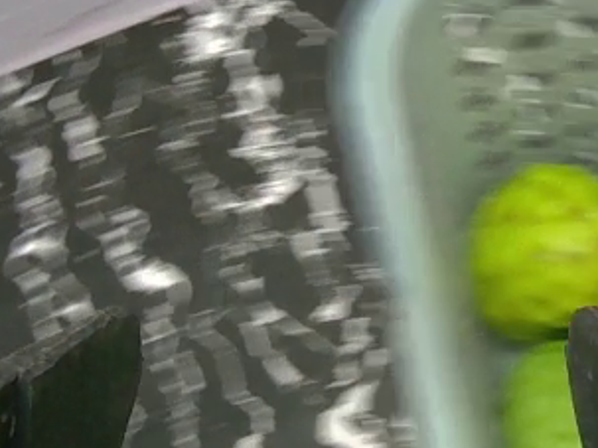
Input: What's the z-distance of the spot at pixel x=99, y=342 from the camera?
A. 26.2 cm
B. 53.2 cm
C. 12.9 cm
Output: C. 12.9 cm
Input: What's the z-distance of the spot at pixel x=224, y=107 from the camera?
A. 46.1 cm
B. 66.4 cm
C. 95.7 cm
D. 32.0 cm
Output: A. 46.1 cm
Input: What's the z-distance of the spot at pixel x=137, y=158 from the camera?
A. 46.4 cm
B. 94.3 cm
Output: A. 46.4 cm
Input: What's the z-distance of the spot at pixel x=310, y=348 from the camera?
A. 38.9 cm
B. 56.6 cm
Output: A. 38.9 cm
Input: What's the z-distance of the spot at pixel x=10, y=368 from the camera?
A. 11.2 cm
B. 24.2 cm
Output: A. 11.2 cm
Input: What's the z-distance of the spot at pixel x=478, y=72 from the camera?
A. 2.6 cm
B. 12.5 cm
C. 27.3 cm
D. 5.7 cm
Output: C. 27.3 cm
